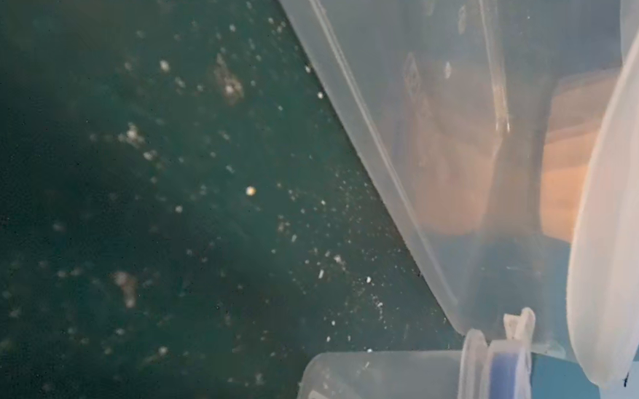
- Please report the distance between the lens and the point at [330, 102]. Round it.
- Roughly 12 cm
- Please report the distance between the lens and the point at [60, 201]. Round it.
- Roughly 7 cm
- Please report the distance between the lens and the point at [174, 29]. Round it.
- Roughly 9 cm
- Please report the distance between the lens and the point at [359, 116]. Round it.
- Roughly 13 cm
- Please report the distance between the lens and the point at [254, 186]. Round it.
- Roughly 10 cm
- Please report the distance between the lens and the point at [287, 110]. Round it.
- Roughly 11 cm
